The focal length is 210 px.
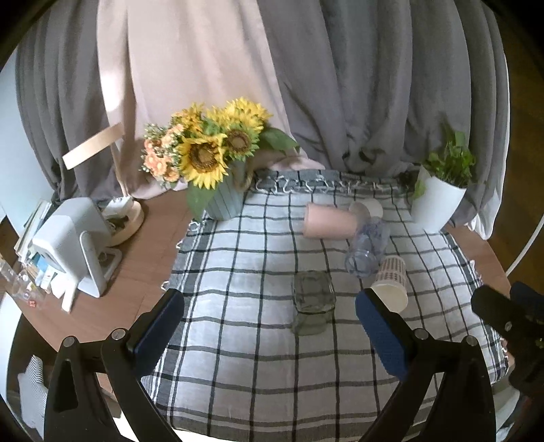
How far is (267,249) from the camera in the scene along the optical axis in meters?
0.428

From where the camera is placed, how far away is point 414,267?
14.33 inches

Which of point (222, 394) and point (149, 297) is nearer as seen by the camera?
point (222, 394)

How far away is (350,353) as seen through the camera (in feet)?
0.855

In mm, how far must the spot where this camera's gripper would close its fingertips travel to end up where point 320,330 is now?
212

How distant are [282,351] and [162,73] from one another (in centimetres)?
62.3

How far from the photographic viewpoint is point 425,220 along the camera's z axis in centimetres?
42.9

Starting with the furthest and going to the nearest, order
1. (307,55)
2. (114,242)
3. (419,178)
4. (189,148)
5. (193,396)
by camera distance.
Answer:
(114,242)
(419,178)
(307,55)
(189,148)
(193,396)

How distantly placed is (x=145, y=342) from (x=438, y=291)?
47.4 centimetres

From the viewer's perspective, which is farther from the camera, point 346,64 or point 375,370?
point 346,64

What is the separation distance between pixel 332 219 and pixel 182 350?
364 mm

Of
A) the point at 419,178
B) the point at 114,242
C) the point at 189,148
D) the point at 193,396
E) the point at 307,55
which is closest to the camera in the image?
the point at 193,396

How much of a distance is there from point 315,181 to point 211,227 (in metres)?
0.308

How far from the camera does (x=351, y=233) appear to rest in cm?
40.9

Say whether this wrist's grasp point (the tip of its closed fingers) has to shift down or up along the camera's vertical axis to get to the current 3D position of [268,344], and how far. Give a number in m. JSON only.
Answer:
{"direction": "down", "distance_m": 0.138}

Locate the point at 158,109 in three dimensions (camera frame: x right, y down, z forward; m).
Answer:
(-0.282, -0.308, 0.411)

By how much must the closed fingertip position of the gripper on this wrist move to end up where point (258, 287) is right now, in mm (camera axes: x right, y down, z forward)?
(-20, 66, 229)

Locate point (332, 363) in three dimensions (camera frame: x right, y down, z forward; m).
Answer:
(0.093, 0.196, 0.253)

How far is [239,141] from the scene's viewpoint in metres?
0.331

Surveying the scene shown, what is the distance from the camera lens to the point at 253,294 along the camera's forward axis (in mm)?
350

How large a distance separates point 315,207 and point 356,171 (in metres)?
0.267

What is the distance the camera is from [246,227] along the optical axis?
0.478 m

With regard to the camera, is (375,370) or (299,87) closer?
(375,370)

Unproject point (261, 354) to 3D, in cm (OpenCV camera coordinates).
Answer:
(-1.1, 18.4, 27.2)

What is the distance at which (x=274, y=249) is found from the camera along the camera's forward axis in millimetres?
425

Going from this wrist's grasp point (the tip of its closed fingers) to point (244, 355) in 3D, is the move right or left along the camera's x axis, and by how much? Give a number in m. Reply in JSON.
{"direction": "left", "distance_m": 0.037}

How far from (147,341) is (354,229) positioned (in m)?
0.407
